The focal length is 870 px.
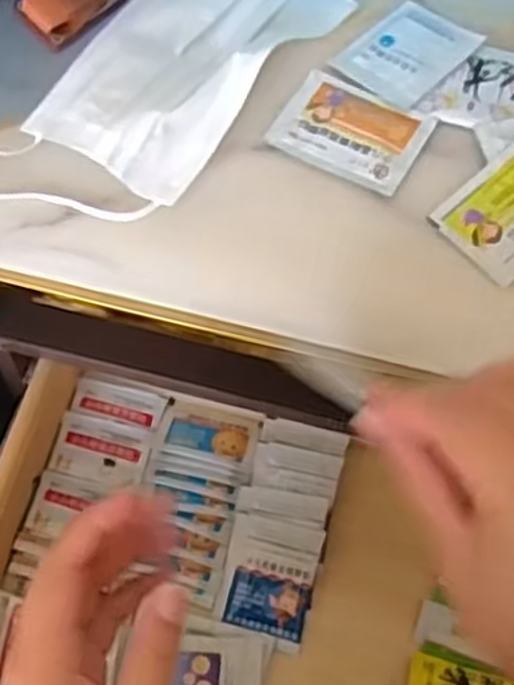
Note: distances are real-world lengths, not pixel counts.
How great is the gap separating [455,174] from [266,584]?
288mm

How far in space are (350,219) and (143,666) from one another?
21.8 cm

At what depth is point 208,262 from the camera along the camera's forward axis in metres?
0.402

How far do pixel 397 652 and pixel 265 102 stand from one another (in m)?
0.345

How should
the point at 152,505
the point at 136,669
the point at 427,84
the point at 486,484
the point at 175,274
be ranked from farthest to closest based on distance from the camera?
the point at 427,84, the point at 175,274, the point at 152,505, the point at 136,669, the point at 486,484

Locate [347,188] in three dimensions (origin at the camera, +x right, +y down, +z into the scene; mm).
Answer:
(42, -72, 414)

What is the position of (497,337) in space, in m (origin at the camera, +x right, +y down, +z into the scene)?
(0.103, -0.002, 0.380)

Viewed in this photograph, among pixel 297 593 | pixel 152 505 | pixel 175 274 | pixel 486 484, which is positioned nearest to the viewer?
pixel 486 484

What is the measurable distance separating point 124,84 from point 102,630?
0.824 feet

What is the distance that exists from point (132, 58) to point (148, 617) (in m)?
0.265

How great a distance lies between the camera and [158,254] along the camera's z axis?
40.2cm

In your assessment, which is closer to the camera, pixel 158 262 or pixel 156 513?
pixel 156 513

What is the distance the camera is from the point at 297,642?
21.69 inches

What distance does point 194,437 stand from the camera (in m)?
0.592

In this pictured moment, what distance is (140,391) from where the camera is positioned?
613mm

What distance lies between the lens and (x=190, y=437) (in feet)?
1.942

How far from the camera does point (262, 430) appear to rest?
1.967 ft

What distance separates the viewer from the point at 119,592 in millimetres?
361

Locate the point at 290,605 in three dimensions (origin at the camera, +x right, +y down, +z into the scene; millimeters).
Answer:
(21, 169, 554)

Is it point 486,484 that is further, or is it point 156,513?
point 156,513

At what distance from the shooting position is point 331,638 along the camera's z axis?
554 millimetres

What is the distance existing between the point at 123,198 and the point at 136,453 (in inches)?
9.19

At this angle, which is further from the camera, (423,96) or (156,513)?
(423,96)
